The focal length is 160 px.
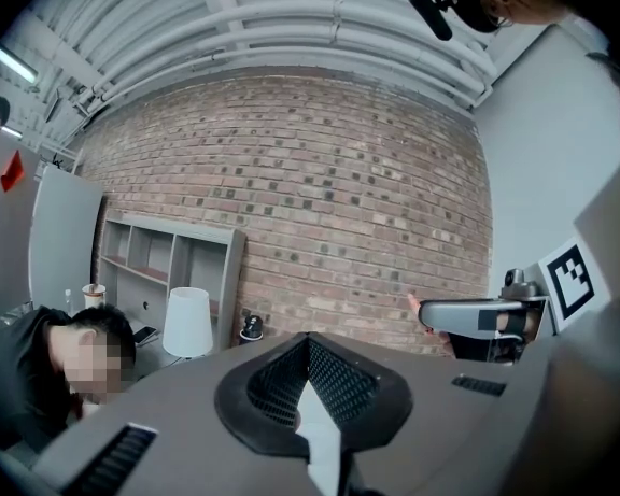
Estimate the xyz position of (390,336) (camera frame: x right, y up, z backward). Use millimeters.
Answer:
(371, -402, -643)

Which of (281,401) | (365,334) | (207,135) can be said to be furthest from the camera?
(207,135)

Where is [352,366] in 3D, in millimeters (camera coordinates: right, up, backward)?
(18, -50, -58)

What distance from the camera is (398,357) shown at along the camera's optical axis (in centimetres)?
6.1

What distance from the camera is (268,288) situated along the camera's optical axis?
25.84 inches

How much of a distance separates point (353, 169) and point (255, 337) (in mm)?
815

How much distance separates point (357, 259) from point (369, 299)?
7.13 inches

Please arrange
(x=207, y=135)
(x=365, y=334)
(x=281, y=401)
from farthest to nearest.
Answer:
1. (x=207, y=135)
2. (x=365, y=334)
3. (x=281, y=401)

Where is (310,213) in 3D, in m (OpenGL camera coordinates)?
(0.002, 0.146, -0.679)

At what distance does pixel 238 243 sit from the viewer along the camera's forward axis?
0.589 metres

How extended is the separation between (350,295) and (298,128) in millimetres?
826

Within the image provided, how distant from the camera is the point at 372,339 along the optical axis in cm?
64.2

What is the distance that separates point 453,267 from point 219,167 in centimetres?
127.0

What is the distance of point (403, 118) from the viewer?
725mm

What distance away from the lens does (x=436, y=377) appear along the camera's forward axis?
4.3 centimetres

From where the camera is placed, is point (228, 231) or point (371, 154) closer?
point (228, 231)

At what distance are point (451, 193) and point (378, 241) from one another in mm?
537

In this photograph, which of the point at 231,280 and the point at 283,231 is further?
the point at 283,231

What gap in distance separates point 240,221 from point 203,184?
29.0 centimetres

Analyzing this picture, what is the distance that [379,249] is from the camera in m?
0.671

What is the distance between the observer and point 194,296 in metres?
0.431

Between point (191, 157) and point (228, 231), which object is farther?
point (191, 157)

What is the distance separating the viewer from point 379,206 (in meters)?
0.684
